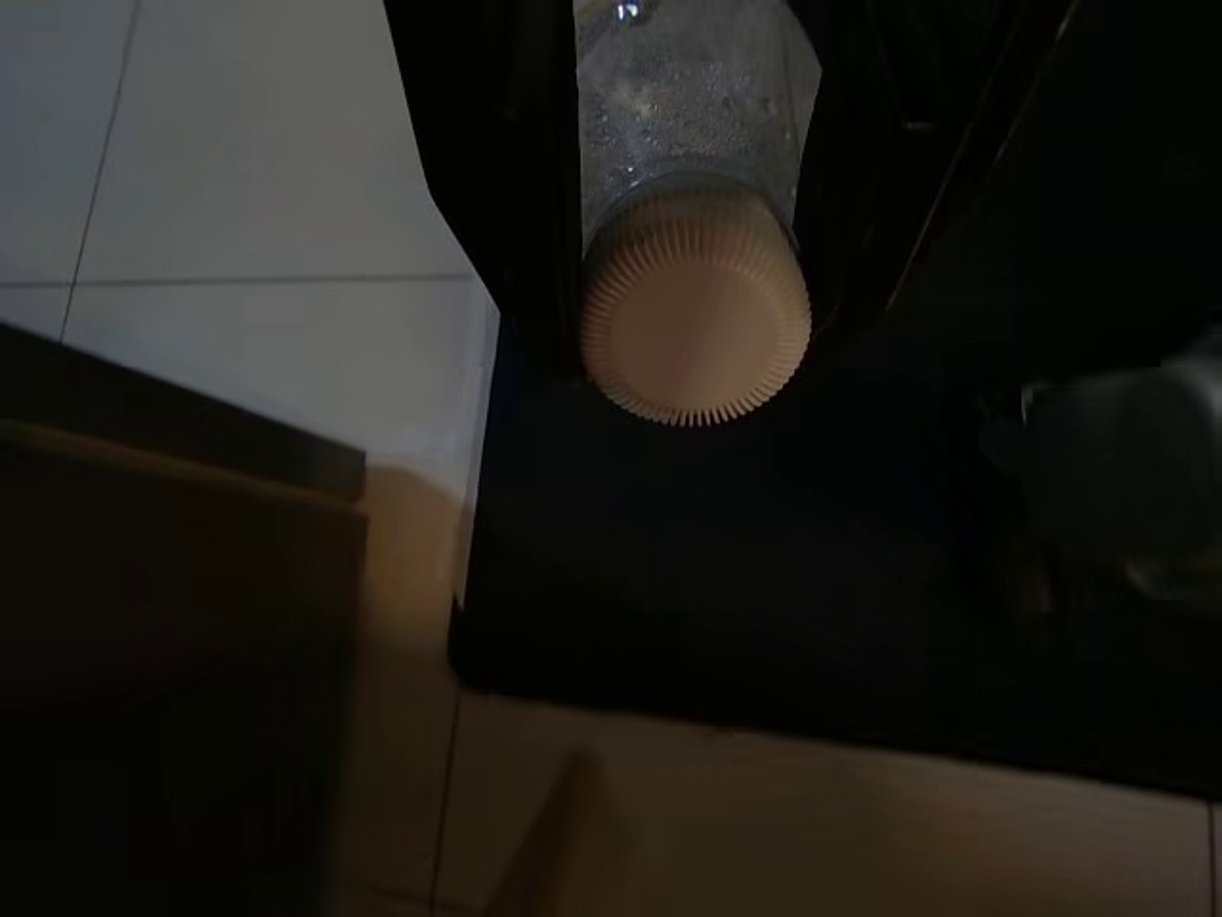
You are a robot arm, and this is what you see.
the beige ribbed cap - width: 0.025 m.
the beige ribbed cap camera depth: 0.083 m.
